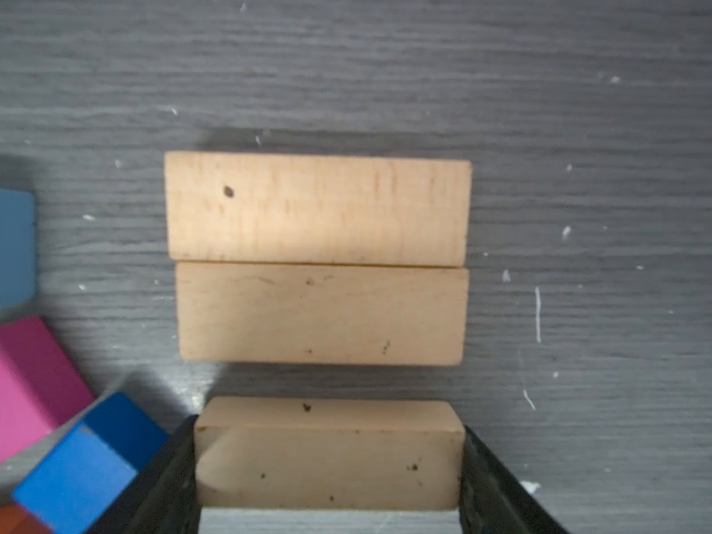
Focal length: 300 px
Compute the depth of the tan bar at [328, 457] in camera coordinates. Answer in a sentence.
Seen from the camera, the tan bar at [328, 457] lies at a depth of 7.8 centimeters.
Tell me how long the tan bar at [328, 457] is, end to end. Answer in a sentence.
Based on the photo, the length of the tan bar at [328, 457] is estimated at 7.1 centimeters.
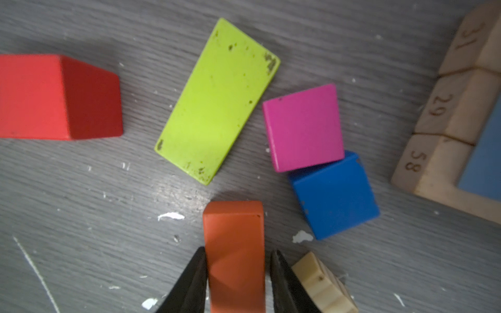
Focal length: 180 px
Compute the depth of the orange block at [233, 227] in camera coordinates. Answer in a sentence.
Seen from the camera, the orange block at [233, 227] lies at a depth of 8.0 centimeters.
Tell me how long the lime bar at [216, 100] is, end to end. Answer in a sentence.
Based on the photo, the length of the lime bar at [216, 100] is estimated at 6.1 centimeters.
